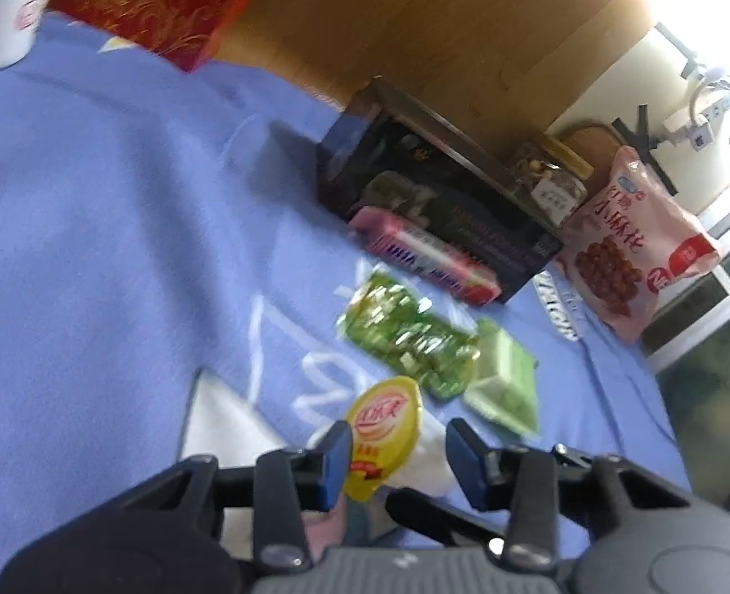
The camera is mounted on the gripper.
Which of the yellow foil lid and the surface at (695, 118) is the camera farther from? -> the surface at (695, 118)
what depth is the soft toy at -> I can't see the soft toy here.
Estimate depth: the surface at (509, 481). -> about 9.2 centimeters
